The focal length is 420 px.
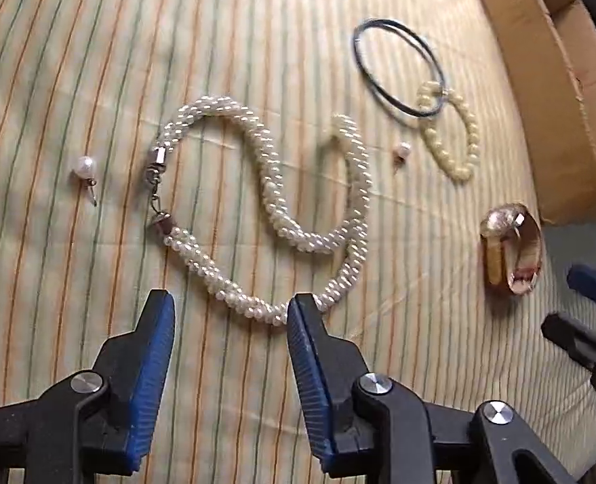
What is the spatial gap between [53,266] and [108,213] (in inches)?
1.15

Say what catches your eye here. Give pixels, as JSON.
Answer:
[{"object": "white pearl necklace", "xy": [267, 191]}]

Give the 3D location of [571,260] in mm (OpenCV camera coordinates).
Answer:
(249, 23, 320)

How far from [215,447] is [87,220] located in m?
0.104

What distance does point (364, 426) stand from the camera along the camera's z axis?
3.02 inches

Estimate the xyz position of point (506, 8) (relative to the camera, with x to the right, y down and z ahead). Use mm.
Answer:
(189, -189, 286)

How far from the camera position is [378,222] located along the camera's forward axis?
0.206 metres

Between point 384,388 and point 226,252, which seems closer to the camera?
point 384,388

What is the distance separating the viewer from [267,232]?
0.578 ft

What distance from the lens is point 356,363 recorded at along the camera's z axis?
0.304ft

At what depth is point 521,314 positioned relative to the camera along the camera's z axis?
26.6cm

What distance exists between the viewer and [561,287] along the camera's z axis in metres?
0.305

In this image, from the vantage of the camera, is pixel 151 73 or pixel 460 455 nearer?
pixel 460 455

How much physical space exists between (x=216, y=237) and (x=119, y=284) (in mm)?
43

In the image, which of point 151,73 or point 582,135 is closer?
point 151,73

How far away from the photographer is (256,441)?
0.537ft

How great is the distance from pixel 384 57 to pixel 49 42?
18.2cm

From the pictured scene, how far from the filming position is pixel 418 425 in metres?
0.072
